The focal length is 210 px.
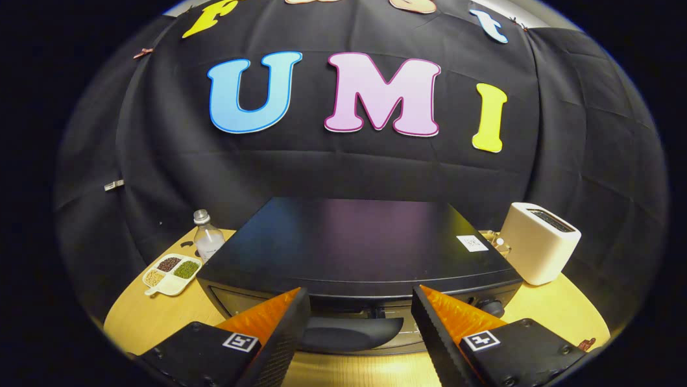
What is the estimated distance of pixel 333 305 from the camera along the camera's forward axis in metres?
0.145

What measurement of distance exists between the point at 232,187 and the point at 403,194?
22.30 inches

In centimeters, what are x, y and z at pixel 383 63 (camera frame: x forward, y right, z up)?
(53.8, 11.4, 47.0)

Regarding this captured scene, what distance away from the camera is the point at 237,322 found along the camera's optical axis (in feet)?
0.272

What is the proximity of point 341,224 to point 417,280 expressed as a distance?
0.127 meters

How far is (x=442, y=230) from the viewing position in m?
0.239

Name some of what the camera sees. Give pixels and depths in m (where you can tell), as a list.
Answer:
- handle (348, 334)
- toaster (539, 242): 0.305 m
- knob (490, 305): 0.140 m
- oven (354, 249): 0.207 m

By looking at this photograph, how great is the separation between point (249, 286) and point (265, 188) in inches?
21.29

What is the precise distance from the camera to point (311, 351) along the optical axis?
0.219m

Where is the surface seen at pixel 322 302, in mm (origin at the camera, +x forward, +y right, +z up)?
(144, -18, -97)

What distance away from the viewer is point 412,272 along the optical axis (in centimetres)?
16.8

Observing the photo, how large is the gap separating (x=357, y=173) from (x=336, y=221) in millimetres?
401

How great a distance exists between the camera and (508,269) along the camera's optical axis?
154mm

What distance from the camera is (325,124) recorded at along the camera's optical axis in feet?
1.965

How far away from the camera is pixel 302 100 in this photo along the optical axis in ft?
1.879

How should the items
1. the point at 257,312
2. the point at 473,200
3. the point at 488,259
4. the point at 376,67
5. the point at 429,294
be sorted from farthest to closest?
the point at 473,200, the point at 376,67, the point at 488,259, the point at 429,294, the point at 257,312

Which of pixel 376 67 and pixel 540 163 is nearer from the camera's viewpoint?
pixel 376 67

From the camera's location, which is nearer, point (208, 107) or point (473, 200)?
point (208, 107)
